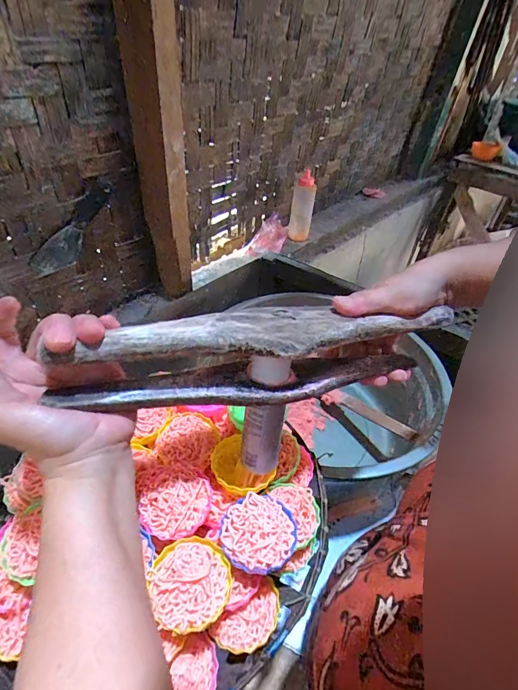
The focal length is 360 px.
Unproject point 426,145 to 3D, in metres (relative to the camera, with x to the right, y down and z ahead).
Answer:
(0.649, -0.775, 1.412)

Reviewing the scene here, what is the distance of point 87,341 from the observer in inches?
8.60

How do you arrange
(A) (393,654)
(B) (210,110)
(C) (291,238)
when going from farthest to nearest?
(C) (291,238) > (B) (210,110) > (A) (393,654)

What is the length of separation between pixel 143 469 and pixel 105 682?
6.95 inches

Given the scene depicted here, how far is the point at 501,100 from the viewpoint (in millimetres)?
1467

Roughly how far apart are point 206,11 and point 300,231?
1.945 ft

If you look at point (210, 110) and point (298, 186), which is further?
point (298, 186)

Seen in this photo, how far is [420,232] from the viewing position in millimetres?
1660

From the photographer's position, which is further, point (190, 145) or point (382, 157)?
point (382, 157)

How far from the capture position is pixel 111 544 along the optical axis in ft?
0.686

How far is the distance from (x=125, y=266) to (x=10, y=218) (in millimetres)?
236

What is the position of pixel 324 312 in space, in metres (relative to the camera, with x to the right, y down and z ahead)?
(0.051, -0.025, 0.281)

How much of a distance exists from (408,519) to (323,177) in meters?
1.114

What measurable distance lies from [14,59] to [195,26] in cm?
30.7

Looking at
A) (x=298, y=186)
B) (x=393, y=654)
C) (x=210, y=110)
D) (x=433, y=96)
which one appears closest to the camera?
(x=393, y=654)

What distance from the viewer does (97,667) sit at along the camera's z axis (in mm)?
176

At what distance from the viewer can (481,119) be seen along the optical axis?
1.459 metres

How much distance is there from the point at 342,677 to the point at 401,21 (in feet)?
4.010

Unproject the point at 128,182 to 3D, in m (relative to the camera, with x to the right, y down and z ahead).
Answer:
(-0.236, -0.294, 0.659)

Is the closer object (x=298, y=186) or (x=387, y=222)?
(x=298, y=186)

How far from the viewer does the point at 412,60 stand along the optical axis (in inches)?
40.47

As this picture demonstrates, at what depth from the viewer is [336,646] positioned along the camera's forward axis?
0.256 meters

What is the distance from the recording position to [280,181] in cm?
102.3
